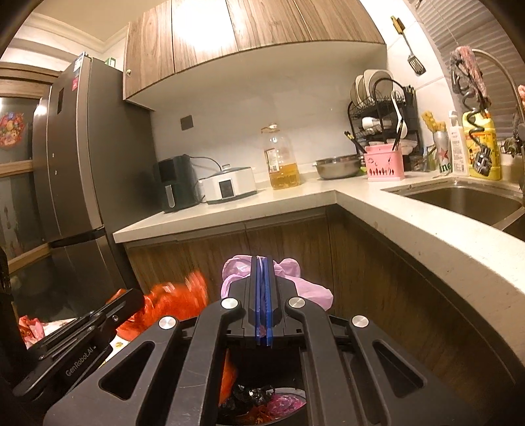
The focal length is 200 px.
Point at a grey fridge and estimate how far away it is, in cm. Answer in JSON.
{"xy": [94, 151], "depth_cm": 67.5}
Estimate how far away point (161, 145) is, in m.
1.236
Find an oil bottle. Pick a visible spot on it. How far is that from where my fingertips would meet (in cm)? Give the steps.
Where the fingertips would meet: at (262, 270), depth ≈ 12.9 cm
Oil bottle: at (281, 163), depth ≈ 98.9 cm
Forward = object depth - fingertip depth = 98.9 - 12.9 = 86.0 cm
Right of the fingertips ≈ 10.1 cm
Down from the fingertips ≈ -29.2 cm
Total distance = sqrt(forward^2 + right^2 + down^2) = sqrt(86.0^2 + 10.1^2 + (-29.2)^2) = 91.4 cm
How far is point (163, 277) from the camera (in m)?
0.813
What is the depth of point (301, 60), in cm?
92.7
